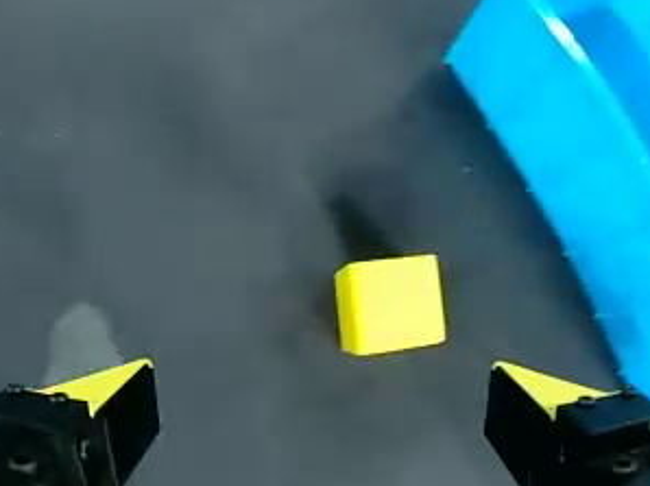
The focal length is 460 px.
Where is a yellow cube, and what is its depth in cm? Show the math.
Location: (389, 299)
Edge pixels: (384, 259), (395, 350)
Size in the image = sqrt((395 - 384)^2 + (350 - 259)^2) = 92 px
Actual size: about 3.0 cm
Depth = focal length * actual size / size in the image = 460 * 3.0 / 92 = 15.0 cm
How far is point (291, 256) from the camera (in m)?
0.18
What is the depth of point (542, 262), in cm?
19.2
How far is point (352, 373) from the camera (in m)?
0.17
